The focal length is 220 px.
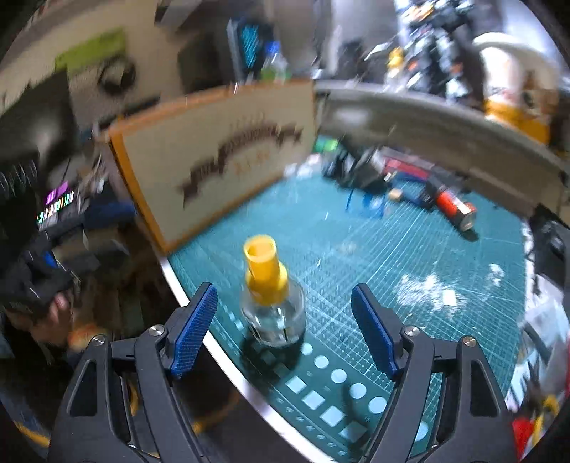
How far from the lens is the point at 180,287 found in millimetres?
205

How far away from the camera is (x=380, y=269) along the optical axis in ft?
0.647

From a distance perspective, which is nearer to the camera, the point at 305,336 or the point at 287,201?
the point at 305,336

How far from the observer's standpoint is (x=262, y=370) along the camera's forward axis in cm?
13.7

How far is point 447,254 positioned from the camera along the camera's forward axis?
0.647 ft

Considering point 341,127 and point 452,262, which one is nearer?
point 452,262

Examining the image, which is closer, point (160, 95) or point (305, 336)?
point (305, 336)

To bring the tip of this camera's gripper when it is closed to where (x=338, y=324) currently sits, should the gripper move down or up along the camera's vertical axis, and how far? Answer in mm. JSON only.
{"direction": "down", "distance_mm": 39}

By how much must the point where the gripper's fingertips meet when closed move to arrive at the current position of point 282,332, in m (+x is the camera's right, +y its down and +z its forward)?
(-0.002, 0.029, 0.001)

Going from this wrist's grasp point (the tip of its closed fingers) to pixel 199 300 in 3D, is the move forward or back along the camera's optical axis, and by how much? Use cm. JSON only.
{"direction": "back", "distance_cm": 3.0}

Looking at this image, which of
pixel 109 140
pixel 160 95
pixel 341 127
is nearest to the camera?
pixel 109 140

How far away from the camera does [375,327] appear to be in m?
0.081

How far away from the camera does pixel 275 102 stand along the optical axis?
0.942 ft

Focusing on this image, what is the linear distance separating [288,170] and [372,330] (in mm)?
306

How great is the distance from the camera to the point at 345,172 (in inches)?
12.79

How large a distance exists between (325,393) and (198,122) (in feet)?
0.914

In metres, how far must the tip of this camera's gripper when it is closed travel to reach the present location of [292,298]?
0.007

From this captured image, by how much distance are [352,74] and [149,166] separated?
17.92 inches

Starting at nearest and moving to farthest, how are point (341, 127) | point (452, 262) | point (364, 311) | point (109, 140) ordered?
point (364, 311), point (109, 140), point (452, 262), point (341, 127)

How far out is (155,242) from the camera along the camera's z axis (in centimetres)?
22.6

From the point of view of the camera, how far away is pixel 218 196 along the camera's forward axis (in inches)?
10.87

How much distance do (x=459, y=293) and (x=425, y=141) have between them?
14.02 inches

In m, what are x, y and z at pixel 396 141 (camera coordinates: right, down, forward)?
(0.252, -0.196, 0.417)

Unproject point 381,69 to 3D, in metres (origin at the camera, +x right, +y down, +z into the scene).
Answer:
(0.214, -0.350, 0.351)

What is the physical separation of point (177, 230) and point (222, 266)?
77 millimetres

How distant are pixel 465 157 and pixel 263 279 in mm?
467

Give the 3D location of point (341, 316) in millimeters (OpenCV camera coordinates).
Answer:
(48, 71, 166)
